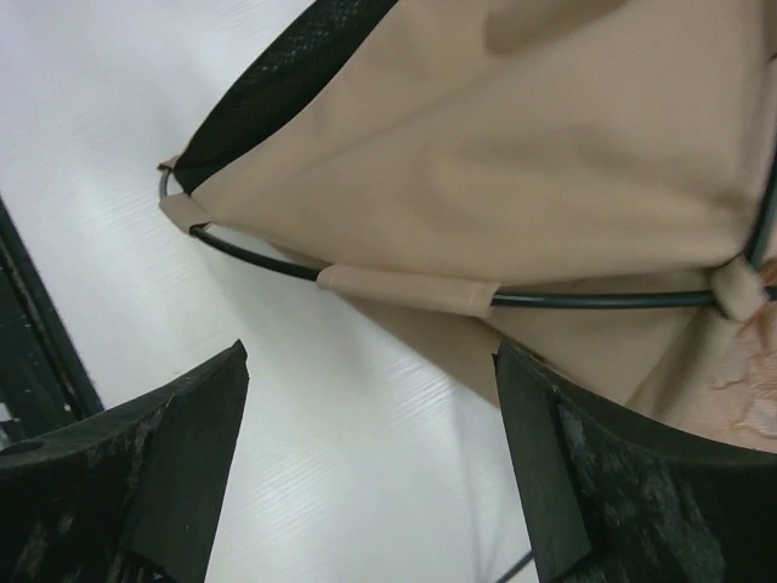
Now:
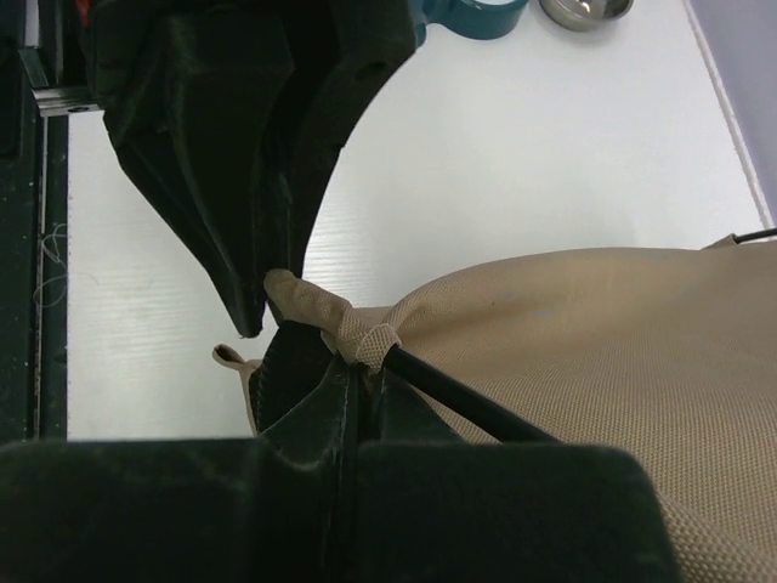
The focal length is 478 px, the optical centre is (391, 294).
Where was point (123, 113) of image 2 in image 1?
moved
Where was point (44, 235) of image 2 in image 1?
out of view
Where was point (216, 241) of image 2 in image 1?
moved
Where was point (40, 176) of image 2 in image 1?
out of view
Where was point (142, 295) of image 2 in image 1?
[65, 183]
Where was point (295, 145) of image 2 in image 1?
out of view
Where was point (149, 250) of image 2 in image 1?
[54, 142]
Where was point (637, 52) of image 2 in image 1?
out of view
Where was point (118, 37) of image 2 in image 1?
moved
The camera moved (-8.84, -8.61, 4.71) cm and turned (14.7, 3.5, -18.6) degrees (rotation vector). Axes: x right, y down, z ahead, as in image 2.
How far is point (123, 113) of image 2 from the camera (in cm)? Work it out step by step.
In image 1: it moved, so can't triangulate
Depth by eye ≈ 12.1 cm
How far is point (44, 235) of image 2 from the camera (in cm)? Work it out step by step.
In image 1: out of view, so can't triangulate
Depth by eye ≈ 38.4 cm
